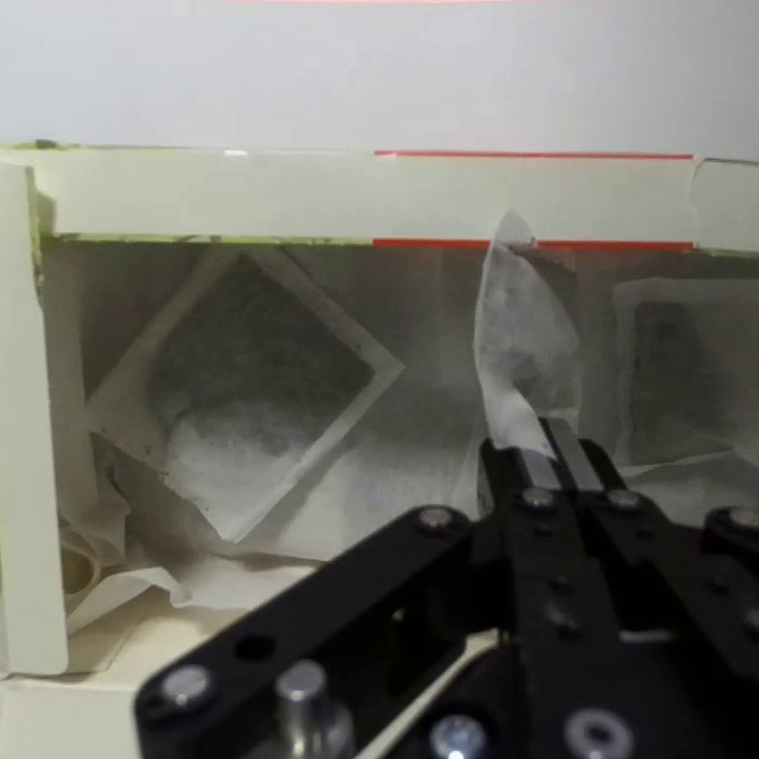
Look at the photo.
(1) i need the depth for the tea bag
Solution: 6.9 inches.
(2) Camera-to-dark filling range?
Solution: 8.7 inches.
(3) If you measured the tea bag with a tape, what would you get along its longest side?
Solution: 1.9 inches.
